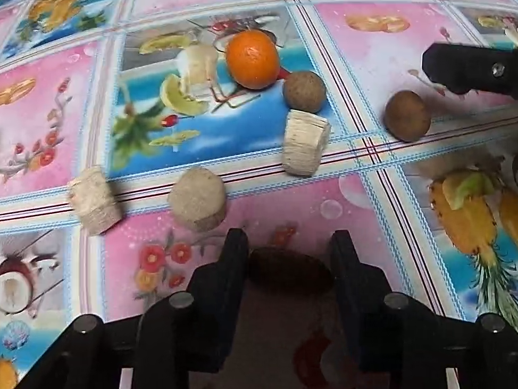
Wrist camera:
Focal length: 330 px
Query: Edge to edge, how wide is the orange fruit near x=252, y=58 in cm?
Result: 2.7
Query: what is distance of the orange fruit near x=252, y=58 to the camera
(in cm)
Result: 16.1
